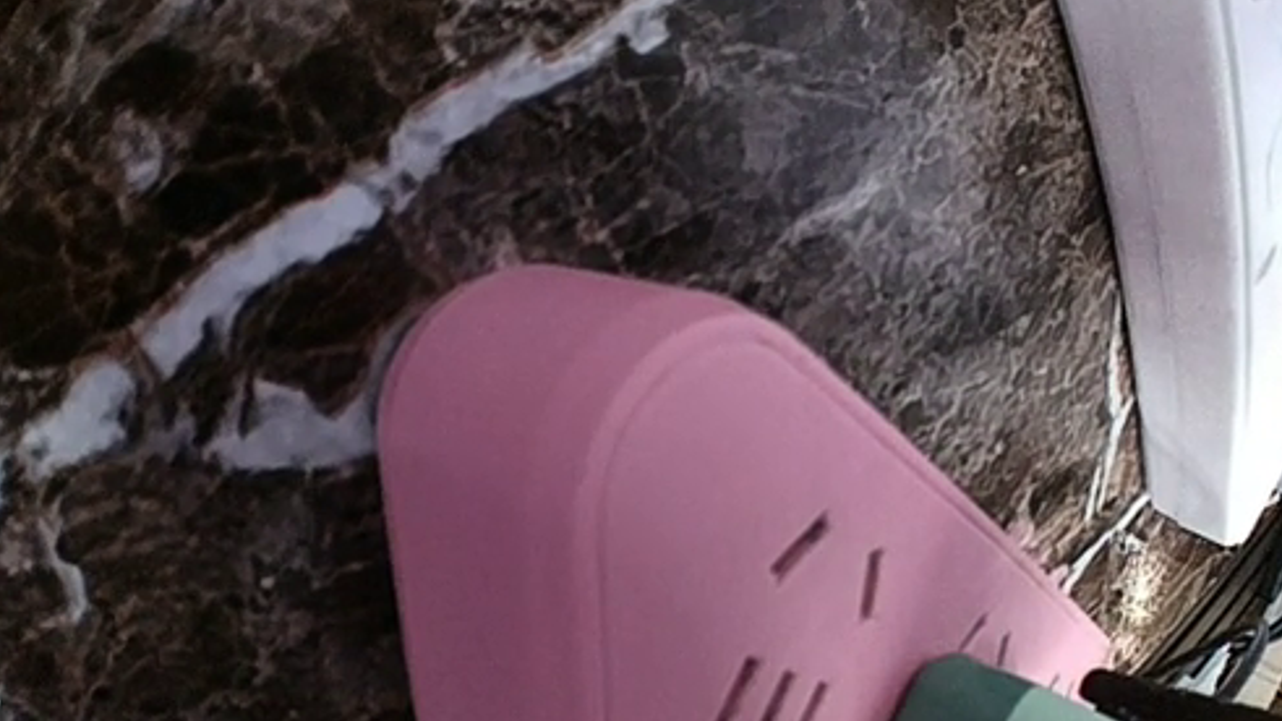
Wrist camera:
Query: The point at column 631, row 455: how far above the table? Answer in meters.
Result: 0.031 m.
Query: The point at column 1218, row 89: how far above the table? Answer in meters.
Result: 0.028 m.
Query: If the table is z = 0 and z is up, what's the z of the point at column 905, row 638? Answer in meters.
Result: 0.033 m.
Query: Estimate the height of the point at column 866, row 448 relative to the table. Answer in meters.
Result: 0.030 m.
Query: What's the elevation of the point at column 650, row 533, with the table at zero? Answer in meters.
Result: 0.032 m.
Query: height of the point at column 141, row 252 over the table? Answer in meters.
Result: 0.000 m.
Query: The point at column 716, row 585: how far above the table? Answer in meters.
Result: 0.033 m.
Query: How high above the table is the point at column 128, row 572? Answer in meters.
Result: 0.000 m.
